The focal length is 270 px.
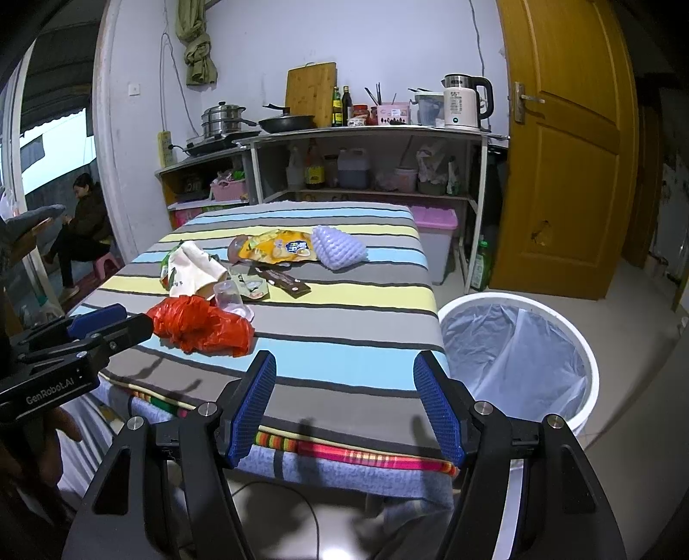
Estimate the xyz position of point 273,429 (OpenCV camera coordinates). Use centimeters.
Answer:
(-4.6, 9.3, 15.4)

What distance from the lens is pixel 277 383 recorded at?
0.199m

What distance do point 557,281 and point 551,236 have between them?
0.255 m

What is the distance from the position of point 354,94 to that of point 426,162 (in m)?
0.579

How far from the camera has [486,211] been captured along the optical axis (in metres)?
1.094

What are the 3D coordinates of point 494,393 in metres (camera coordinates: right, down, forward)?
(0.259, 0.179, 0.375)

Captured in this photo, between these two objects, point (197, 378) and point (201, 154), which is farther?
point (201, 154)

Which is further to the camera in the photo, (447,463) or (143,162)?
(143,162)

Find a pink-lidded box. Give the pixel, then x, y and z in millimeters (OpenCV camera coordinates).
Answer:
(435, 241), at (399, -202, 1079)

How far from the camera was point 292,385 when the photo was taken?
0.197m

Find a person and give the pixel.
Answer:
[82,228]

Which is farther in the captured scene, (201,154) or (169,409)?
(201,154)

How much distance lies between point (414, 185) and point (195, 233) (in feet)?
3.491

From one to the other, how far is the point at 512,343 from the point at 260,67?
186.8 cm

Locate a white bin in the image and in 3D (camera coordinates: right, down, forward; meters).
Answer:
(517, 358), at (0.275, 0.109, 0.342)

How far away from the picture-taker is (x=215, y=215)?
2.079ft

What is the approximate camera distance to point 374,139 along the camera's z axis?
1261 millimetres

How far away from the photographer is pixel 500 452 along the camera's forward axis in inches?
2.06

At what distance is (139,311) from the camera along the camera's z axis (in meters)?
0.290

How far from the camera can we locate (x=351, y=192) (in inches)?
51.13
